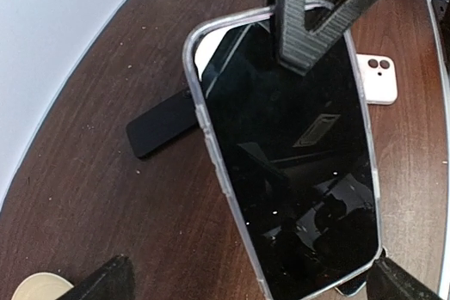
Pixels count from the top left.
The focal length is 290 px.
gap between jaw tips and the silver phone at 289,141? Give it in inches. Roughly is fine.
2
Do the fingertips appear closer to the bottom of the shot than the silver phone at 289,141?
yes
